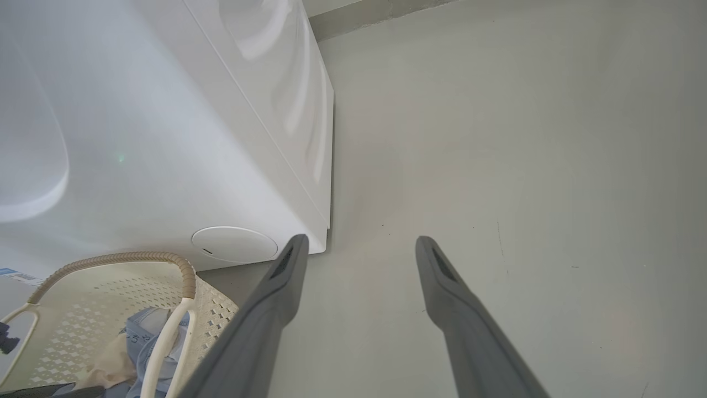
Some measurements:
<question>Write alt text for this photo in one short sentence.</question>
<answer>A gripper over a grey floor beside a white washing machine and a laundry basket.</answer>
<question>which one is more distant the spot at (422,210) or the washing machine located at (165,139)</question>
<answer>spot at (422,210)</answer>
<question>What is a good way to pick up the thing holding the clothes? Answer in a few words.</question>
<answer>Lift it by its handles.</answer>
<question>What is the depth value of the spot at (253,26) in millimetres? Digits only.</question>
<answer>273</answer>
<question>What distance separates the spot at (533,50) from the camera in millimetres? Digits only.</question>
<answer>541</answer>
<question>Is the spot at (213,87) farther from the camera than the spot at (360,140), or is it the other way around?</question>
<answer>spot at (360,140)</answer>
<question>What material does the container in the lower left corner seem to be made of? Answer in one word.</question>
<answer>Plastic</answer>
